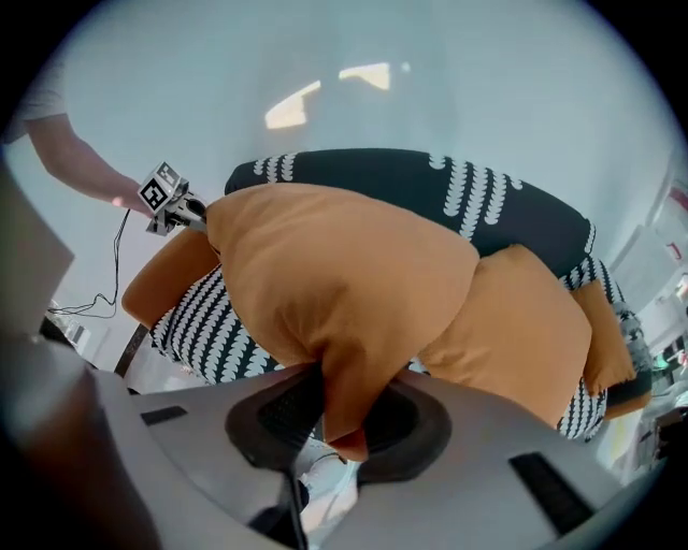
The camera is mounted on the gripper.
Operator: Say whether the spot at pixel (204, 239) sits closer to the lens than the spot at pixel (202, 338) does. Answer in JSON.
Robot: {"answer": false}
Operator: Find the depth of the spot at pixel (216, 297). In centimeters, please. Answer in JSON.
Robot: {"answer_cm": 41.0}
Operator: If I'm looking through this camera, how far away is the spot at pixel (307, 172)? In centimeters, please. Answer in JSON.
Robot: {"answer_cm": 46.0}
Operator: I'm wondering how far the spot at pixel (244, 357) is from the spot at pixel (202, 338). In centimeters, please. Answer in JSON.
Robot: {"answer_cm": 15.3}
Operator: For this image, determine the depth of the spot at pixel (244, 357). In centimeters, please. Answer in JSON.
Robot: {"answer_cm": 30.4}
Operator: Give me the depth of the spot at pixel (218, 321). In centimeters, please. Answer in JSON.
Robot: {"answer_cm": 35.8}
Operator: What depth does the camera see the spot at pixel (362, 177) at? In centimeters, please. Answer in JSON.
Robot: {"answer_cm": 43.0}
